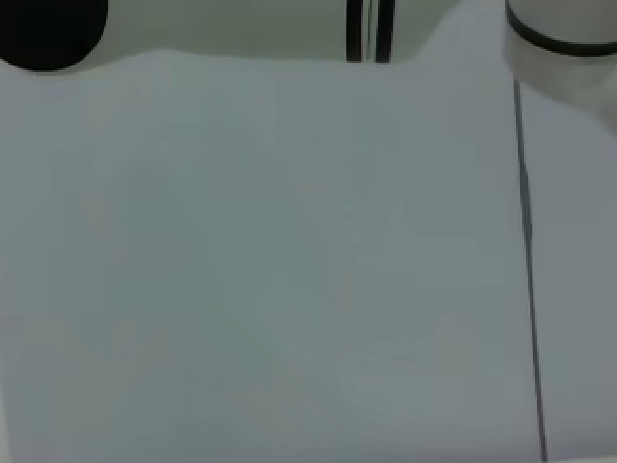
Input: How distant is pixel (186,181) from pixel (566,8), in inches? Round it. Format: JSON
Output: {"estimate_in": 15}
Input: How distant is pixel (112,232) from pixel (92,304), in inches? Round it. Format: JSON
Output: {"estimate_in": 2}
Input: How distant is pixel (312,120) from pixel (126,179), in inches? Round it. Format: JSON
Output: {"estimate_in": 5}
